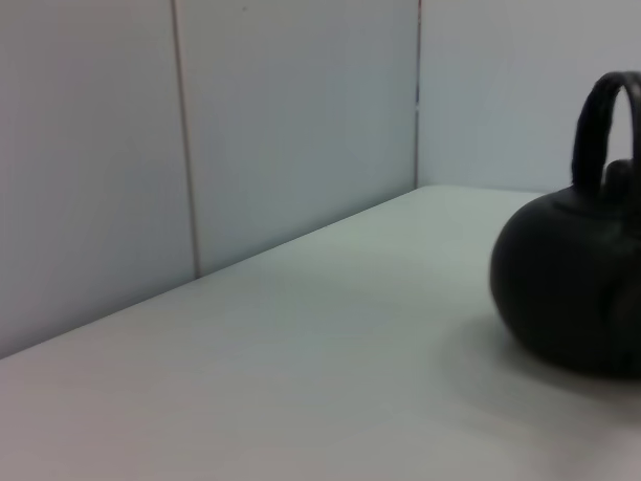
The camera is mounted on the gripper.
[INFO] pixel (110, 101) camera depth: 43.5 cm
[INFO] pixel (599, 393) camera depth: 33.0 cm
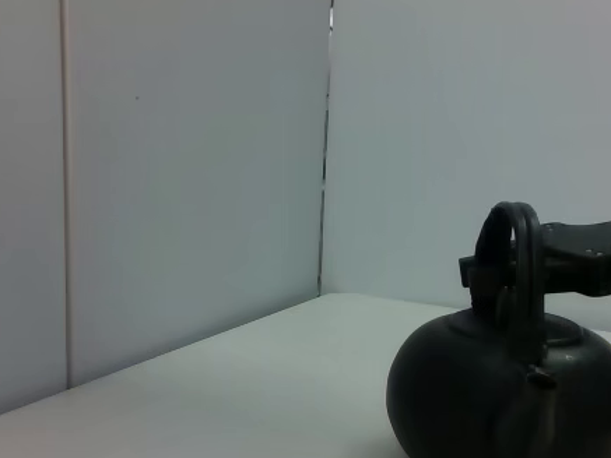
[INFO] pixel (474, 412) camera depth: 42.5 cm
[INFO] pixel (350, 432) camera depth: 54.3 cm
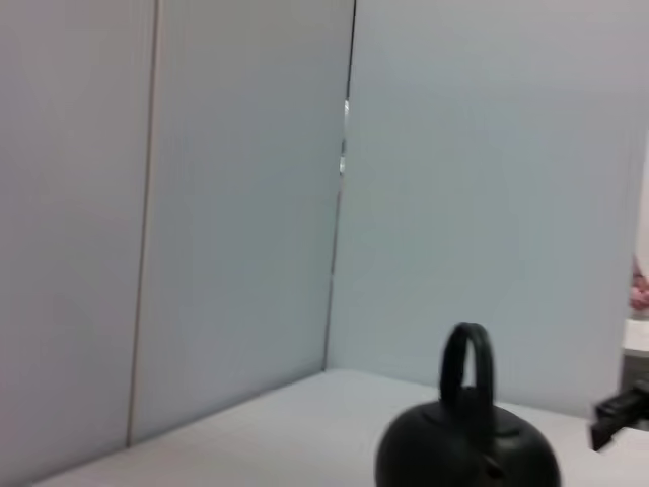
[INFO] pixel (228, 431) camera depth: 63.6 cm
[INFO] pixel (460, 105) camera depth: 84.3 cm
